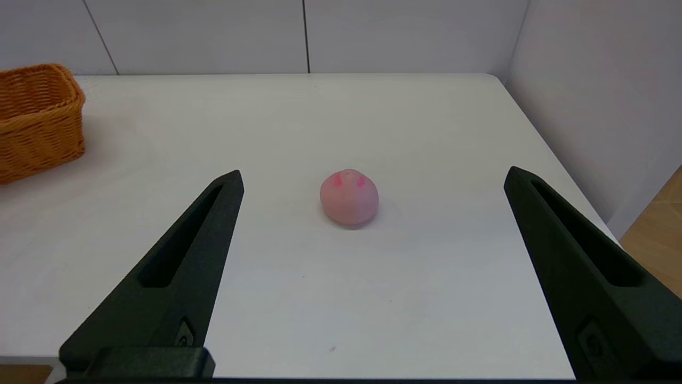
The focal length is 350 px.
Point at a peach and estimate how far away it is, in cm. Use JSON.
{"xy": [348, 196], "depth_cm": 33.4}
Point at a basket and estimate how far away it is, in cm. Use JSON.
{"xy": [38, 117], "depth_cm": 41.0}
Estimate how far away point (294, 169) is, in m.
0.444
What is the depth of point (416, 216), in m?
0.373
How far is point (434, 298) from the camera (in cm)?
29.7
